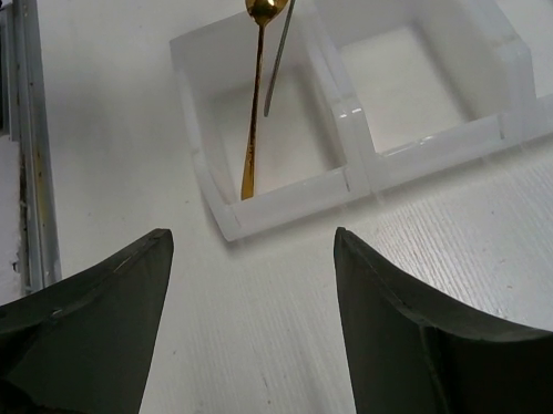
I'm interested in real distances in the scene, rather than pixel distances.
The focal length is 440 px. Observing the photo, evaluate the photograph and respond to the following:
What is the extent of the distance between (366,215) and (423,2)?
8.01 inches

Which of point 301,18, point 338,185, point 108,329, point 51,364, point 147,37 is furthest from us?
point 147,37

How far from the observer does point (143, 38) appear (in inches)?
19.83

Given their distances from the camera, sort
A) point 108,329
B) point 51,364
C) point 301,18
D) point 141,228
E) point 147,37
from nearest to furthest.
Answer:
point 51,364 < point 108,329 < point 301,18 < point 141,228 < point 147,37

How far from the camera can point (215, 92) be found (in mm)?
435

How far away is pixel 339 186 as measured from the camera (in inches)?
13.19

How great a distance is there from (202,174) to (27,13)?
0.454 metres

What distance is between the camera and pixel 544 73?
1.220 feet

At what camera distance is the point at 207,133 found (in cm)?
36.6

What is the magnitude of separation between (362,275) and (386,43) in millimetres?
370

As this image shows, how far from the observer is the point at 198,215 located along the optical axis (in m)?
0.394

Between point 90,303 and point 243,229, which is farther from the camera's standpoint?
point 243,229

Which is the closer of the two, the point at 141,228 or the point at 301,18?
the point at 301,18

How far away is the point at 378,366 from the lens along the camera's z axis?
0.309 ft

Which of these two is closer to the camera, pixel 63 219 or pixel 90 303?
pixel 90 303

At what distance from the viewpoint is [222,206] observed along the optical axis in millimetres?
334

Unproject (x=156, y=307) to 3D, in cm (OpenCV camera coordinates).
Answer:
(-3.6, 3.0, 13.1)

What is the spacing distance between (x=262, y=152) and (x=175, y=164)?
0.286 feet

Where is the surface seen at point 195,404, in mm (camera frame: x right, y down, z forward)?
(-61, 150, 331)

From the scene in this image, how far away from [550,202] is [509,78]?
102mm

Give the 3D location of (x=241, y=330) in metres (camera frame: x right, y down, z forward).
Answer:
(-0.028, 0.097, 0.346)

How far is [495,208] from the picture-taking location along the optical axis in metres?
0.339

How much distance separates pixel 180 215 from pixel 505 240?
0.890 feet
